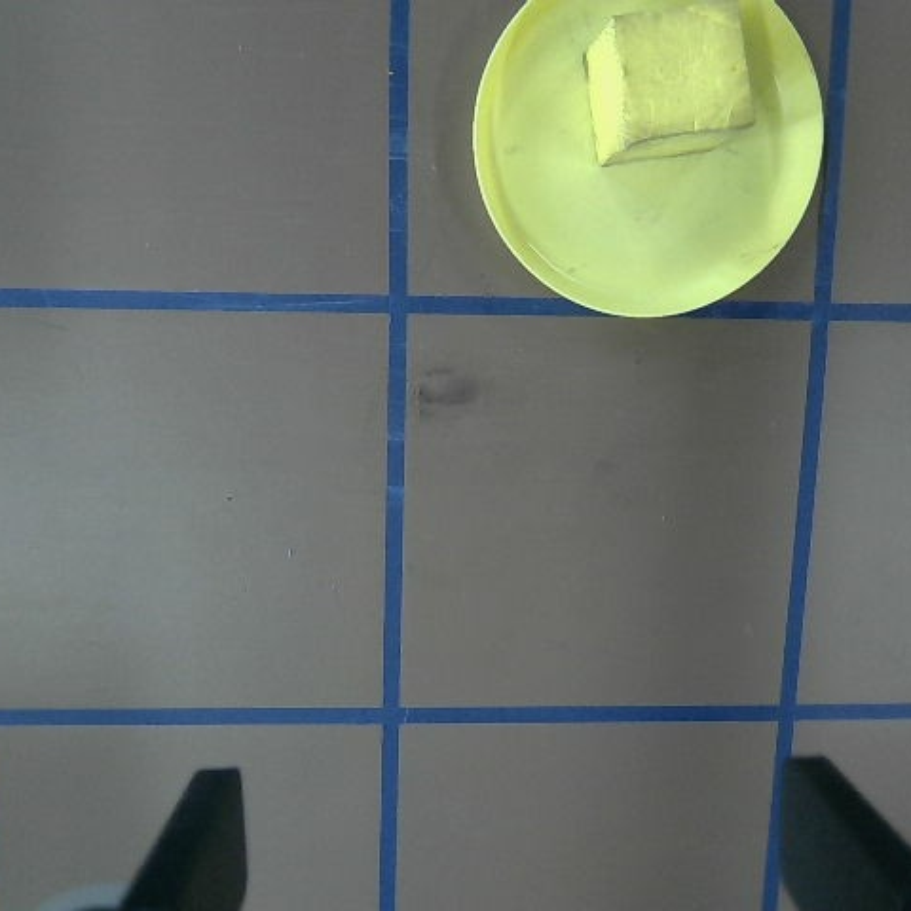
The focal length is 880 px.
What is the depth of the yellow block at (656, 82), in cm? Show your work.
Real size ≈ 8.0 cm
Opposite edges: (588, 93), (748, 69)
Size in pixels = sqrt((748 - 588)^2 + (93 - 69)^2) = 162 px
Distance from the camera = focal length * real size / size in pixels = 880 * 8.0 / 162 = 43.5 cm
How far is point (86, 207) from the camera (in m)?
0.468
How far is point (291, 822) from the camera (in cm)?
52.9
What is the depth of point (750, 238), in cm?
47.7
